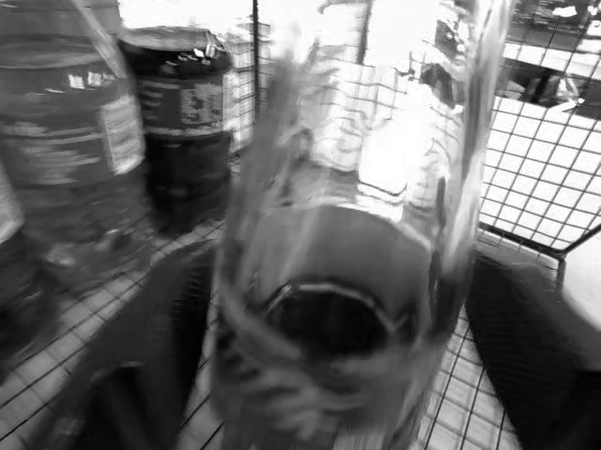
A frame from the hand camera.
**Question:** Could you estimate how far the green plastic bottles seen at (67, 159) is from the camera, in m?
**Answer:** I'd say 0.150 m.

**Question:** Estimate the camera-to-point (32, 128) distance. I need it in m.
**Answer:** Roughly 0.140 m from the viewpoint.

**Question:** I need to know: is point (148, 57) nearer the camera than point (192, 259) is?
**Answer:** no

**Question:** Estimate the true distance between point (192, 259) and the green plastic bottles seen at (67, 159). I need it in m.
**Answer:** roughly 0.106 m

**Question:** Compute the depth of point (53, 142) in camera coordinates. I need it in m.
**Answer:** 0.145 m or so.

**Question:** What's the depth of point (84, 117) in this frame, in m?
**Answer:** Looks like 0.149 m.

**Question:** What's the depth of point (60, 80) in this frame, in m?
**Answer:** Looks like 0.141 m.

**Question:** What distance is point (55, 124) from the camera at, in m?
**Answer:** It's 0.143 m away.

